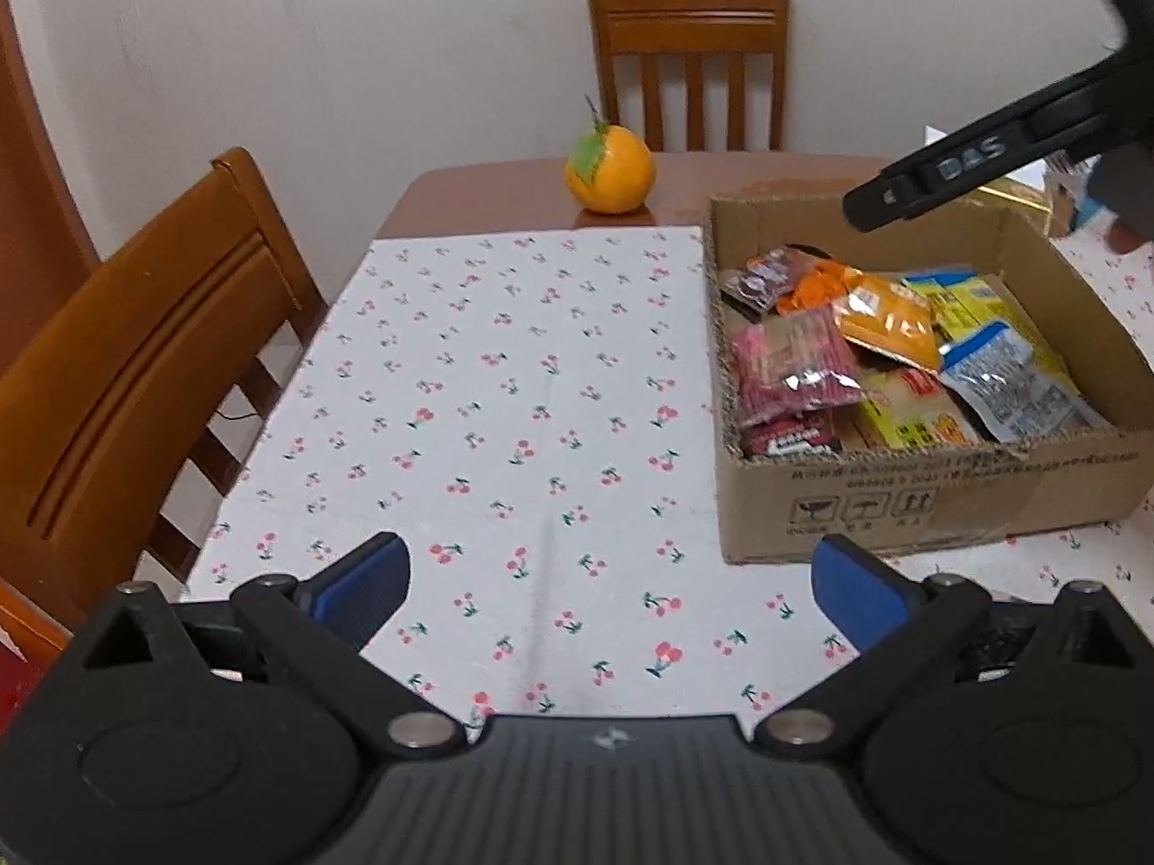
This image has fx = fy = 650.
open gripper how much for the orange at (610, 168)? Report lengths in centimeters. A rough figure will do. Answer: approximately 8 centimeters
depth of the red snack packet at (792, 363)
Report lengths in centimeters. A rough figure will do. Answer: approximately 32 centimeters
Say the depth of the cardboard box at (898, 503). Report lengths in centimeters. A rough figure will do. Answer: approximately 26 centimeters
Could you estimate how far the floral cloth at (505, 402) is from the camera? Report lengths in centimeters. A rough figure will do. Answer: approximately 40 centimeters
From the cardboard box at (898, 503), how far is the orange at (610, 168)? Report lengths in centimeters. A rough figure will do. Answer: approximately 38 centimeters
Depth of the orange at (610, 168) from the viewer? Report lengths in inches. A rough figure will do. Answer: approximately 21 inches
